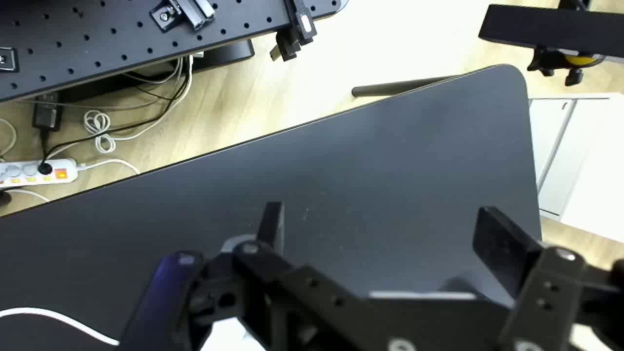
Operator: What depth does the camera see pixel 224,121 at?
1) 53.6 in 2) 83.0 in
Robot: 1) 53.6 in
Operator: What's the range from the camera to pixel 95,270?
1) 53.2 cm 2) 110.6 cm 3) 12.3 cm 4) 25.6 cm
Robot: 1) 53.2 cm
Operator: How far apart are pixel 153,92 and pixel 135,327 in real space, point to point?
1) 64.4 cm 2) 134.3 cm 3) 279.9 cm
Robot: 2) 134.3 cm
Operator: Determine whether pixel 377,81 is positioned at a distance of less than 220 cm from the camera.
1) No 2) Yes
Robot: 2) Yes
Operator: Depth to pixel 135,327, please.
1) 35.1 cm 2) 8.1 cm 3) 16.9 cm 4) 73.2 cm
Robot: 2) 8.1 cm
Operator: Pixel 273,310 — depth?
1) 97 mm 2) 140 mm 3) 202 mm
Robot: 1) 97 mm
